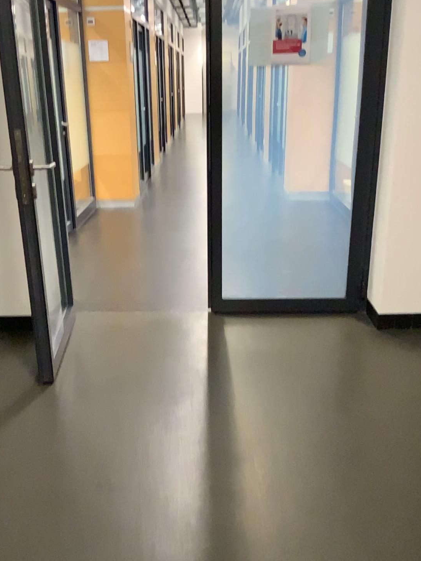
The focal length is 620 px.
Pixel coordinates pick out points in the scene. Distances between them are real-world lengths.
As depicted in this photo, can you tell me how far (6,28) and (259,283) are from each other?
2.08 metres

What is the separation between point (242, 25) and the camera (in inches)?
133

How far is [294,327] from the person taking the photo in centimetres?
374

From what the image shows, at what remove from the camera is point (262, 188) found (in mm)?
3615

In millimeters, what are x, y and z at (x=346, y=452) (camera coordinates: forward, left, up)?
(2464, -541, -684)

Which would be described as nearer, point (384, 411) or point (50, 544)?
point (50, 544)

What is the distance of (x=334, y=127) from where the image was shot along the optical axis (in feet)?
11.5

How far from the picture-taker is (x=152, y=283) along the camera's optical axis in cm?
452

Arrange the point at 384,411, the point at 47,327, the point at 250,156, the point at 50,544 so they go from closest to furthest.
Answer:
the point at 50,544 → the point at 384,411 → the point at 47,327 → the point at 250,156

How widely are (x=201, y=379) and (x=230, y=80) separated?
1644 millimetres

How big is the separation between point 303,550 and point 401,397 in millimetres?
1168

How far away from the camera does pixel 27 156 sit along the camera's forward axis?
265 cm

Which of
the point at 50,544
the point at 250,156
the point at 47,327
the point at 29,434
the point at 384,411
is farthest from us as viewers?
the point at 250,156

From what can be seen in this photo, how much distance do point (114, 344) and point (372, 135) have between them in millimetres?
1873

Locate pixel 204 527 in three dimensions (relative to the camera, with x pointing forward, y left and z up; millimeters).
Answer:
(2040, 21, -825)

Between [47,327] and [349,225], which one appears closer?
[47,327]

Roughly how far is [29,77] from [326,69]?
1.66 meters

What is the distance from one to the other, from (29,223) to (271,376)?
139 cm

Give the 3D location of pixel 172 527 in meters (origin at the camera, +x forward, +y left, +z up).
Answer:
(2.04, 0.13, -0.83)

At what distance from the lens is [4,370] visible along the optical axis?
3162mm

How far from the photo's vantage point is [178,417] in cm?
273

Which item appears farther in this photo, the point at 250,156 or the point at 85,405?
the point at 250,156

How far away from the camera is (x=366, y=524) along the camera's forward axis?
6.78 ft
